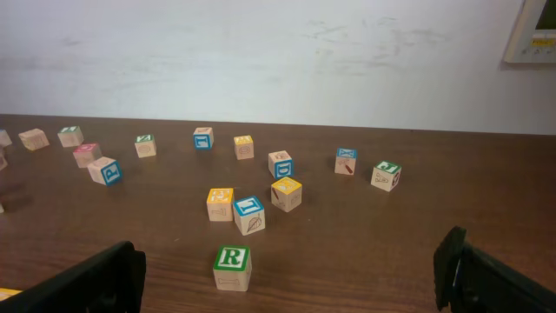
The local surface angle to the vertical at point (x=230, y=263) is 87 degrees.
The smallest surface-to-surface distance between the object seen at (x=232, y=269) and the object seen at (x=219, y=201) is 0.074 metres.
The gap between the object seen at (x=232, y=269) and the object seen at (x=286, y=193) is 0.099 metres.
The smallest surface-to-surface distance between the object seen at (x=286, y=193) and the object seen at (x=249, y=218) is 0.031 metres.
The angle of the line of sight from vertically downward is 60 degrees.
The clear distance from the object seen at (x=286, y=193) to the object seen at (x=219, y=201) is 0.049 metres.
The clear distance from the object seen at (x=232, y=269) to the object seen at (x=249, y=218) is 0.047 metres.
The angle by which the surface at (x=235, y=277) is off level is 89 degrees.
